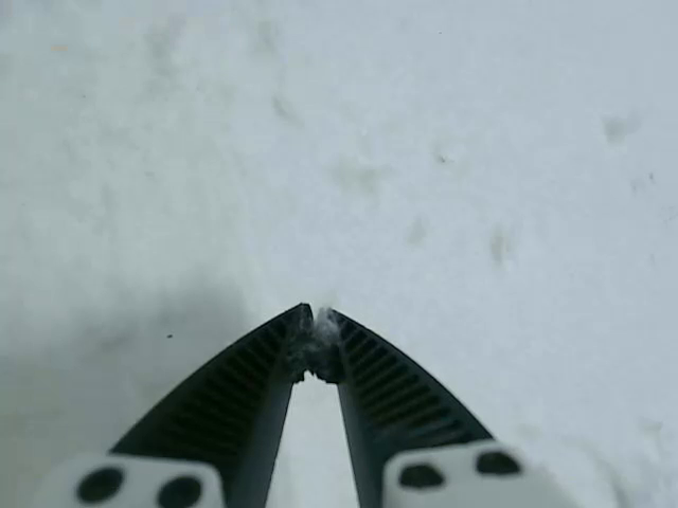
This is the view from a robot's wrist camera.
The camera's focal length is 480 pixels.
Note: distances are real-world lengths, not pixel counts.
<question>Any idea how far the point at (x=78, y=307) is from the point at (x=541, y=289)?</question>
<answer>Roughly 14.2 cm.</answer>
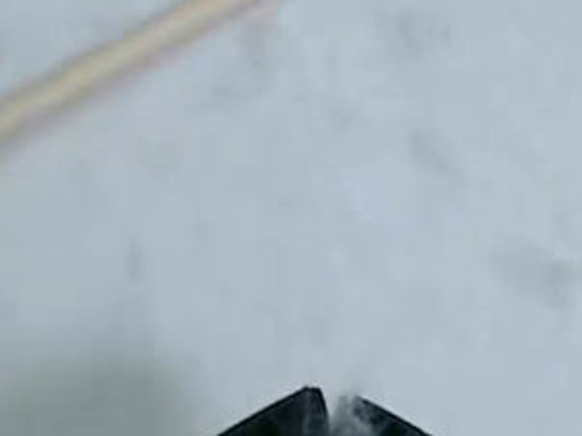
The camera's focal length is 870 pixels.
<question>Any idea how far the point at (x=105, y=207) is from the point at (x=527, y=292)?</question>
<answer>Roughly 7.5 cm.</answer>
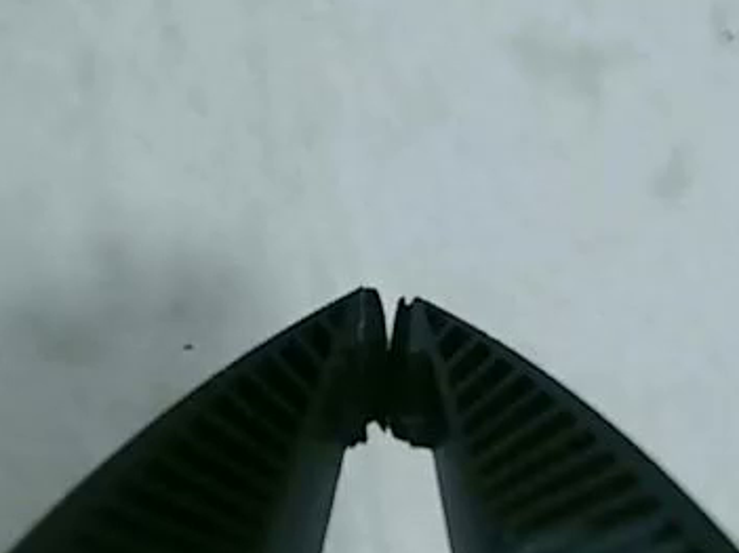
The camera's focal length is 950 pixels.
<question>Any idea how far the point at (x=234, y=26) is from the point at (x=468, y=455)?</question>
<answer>Roughly 7.2 cm.</answer>
